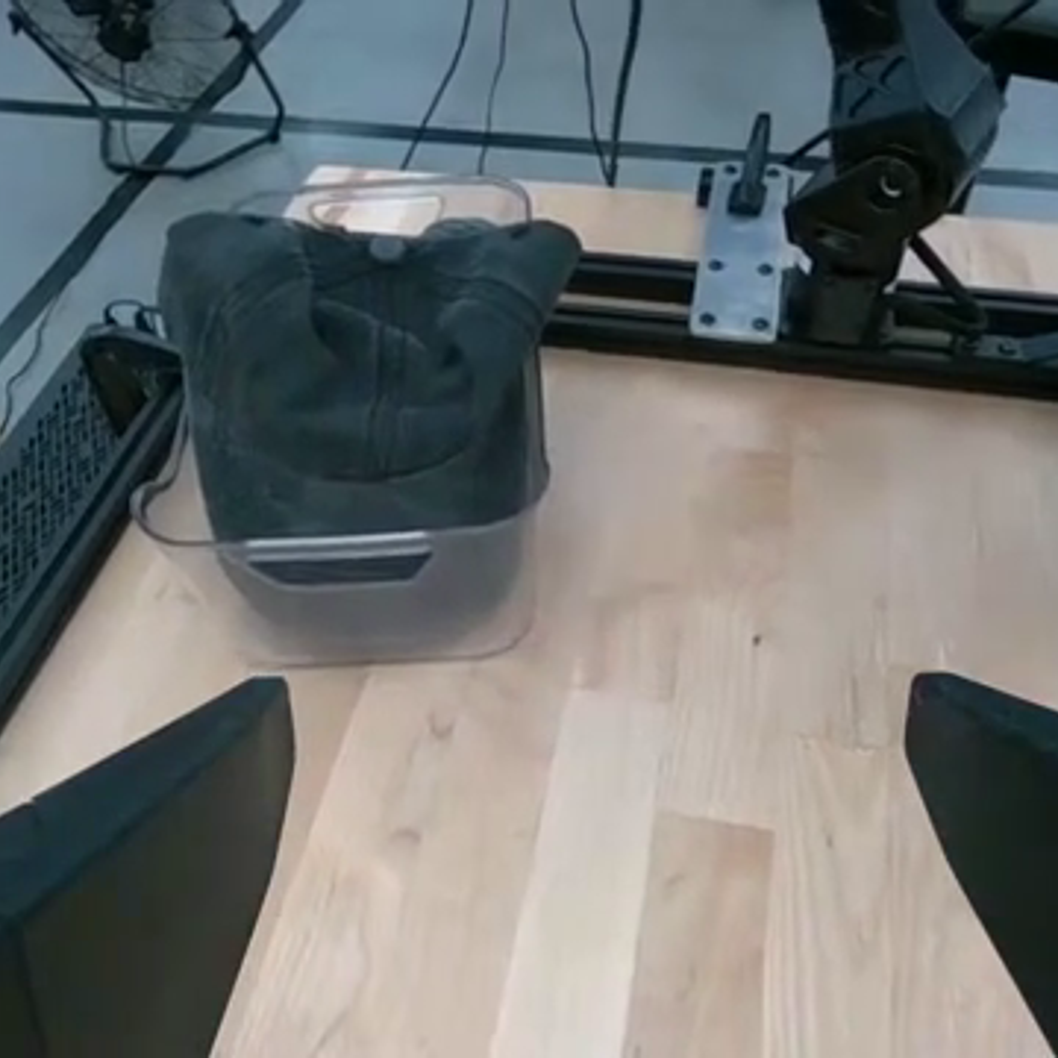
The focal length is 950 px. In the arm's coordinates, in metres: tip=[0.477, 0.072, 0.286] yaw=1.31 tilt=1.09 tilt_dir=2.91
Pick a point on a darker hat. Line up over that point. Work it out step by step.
Darker hat: pixel (354, 324)
Spot straight below the gripper: below the image
Error right in the image ≈ -0.084 m
Error up in the image ≈ 0.295 m
Image right, in the arm's axes = (cos(yaw), sin(yaw)) = (cos(1.31), sin(1.31)) = (0.258, 0.966)
Image up, in the arm's axes = (-sin(yaw), cos(yaw)) = (-0.966, 0.258)
Move = error right × image right + error up × image up = -0.084 × (0.258, 0.966) + 0.295 × (-0.966, 0.258) = (-0.307, -0.005) m
Target = tip + move = (0.477, 0.072) + (-0.307, -0.005) = (0.170, 0.067) m
Distance to move = √((-0.307)² + (-0.005)²) = 0.307 m
Lined up already (within 0.02 m)? 0.307 ≥ 0.02, so no
